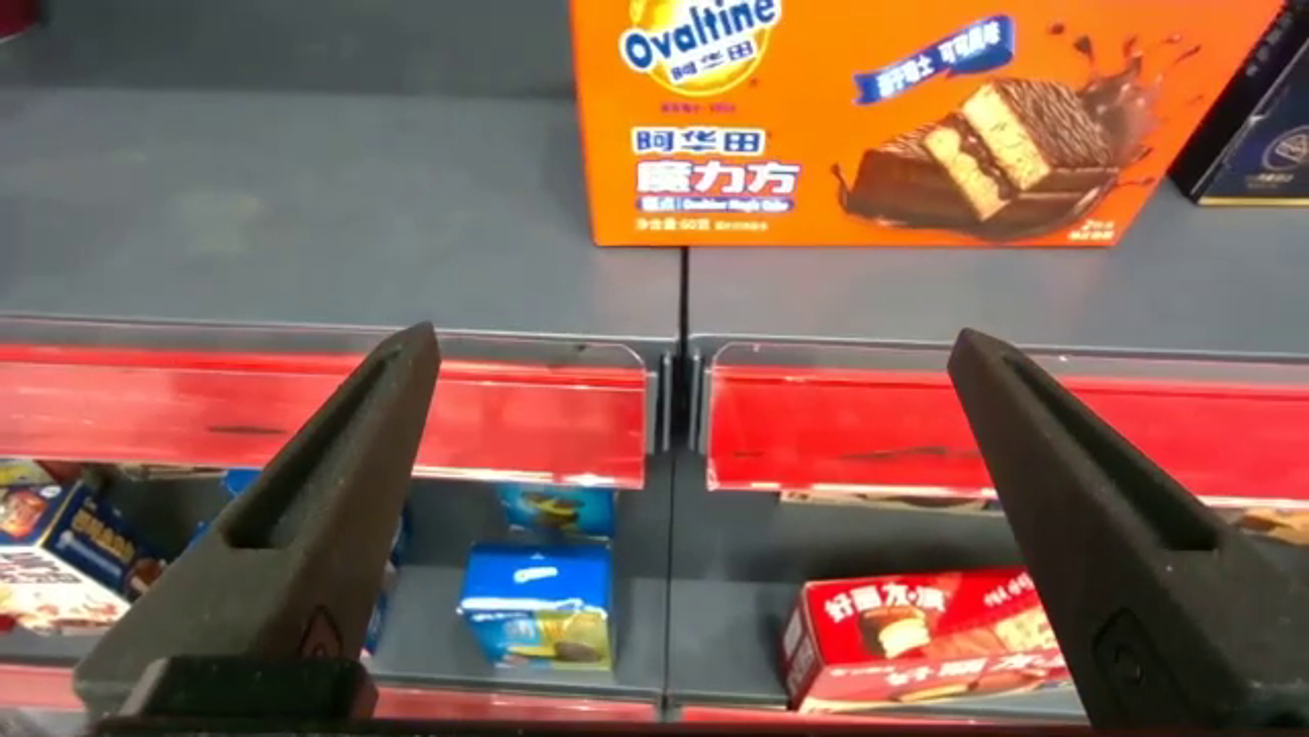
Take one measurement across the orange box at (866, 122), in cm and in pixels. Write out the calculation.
Physical size ≈ 18.1 cm
Opposite edges: (581, 122), (1197, 122)
Size in pixels = 1197 - 581 = 616 px
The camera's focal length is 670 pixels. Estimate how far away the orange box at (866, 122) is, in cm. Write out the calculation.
Depth = focal length * physical size / size in pixels = 670 * 18.1 / 616 = 19.7 cm
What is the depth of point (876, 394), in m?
0.20
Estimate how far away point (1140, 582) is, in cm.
7.6
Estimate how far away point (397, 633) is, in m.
0.57
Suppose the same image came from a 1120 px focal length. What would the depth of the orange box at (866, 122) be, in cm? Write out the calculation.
Depth = focal length * physical size / size in pixels = 1120 * 18.1 / 616 = 32.9 cm
